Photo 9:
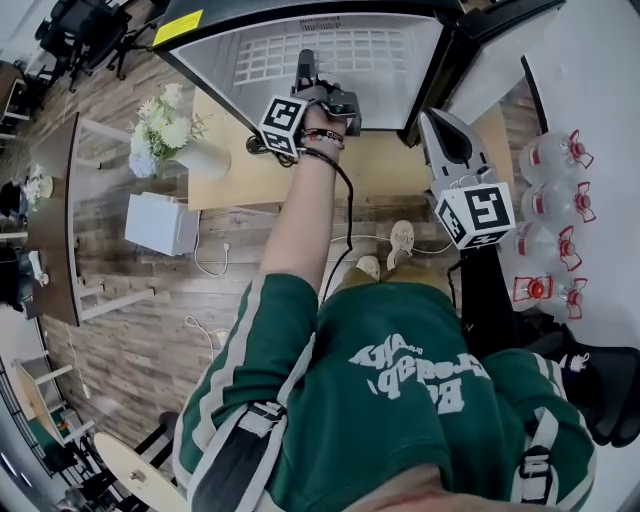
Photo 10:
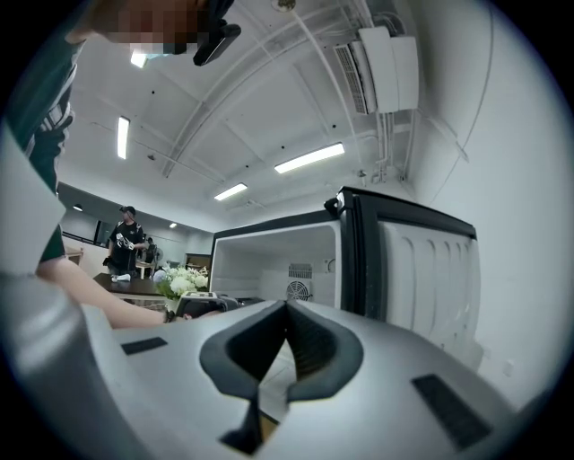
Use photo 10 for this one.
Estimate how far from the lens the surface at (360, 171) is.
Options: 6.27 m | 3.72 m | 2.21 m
2.21 m
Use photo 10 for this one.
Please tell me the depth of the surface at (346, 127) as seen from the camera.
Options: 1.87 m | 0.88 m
1.87 m
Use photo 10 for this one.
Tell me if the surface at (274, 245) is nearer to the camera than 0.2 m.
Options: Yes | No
No
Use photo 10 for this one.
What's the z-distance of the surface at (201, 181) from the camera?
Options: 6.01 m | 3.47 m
3.47 m
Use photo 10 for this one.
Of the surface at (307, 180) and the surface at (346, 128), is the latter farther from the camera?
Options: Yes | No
No
